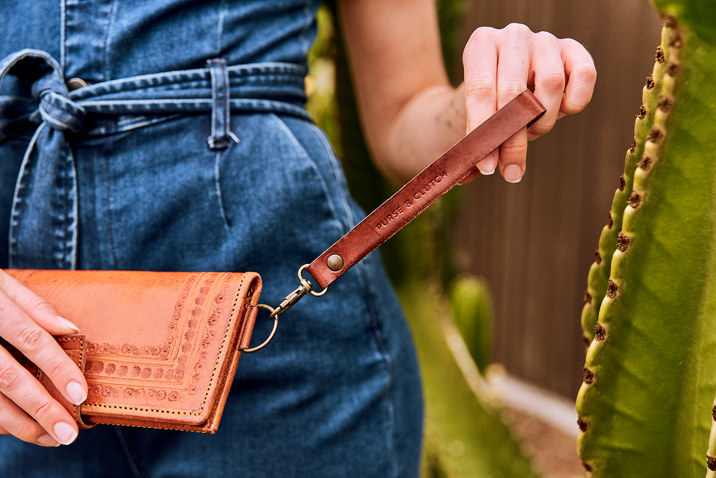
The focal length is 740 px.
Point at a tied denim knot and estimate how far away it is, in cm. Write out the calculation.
Pixel: (56, 104)
Edges: (37, 80), (76, 132)
Size in the image = √((76 − 37)² + (132 − 80)²) = 65 px
Actual size ≈ 4.1 cm
Depth = focal length × actual size ÷ size in the image = 740 × 4.1 ÷ 65 = 46.7 cm
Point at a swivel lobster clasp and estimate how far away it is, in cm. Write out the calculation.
Pixel: (297, 294)
Edges: (272, 317), (310, 281)
Size in the image = √((310 − 272)² + (317 − 281)²) = 52 px
Actual size ≈ 3.1 cm
Depth = focal length × actual size ÷ size in the image = 740 × 3.1 ÷ 52 = 44.1 cm
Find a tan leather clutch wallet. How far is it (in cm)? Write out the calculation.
Pixel: (150, 341)
Edges: (9, 347), (245, 347)
Size in the image = 245 − 9 = 236 px
Actual size ≈ 14.0 cm
Depth = focal length × actual size ÷ size in the image = 740 × 14.0 ÷ 236 = 43.9 cm
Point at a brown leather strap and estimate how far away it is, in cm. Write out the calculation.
Pixel: (425, 189)
Edges: (313, 277), (535, 99)
Size in the image = √((535 − 313)² + (277 − 99)²) = 285 px
Actual size ≈ 16.3 cm
Depth = focal length × actual size ÷ size in the image = 740 × 16.3 ÷ 285 = 42.3 cm
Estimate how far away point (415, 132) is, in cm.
53.7
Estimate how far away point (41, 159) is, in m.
0.47
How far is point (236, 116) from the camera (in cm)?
49.6
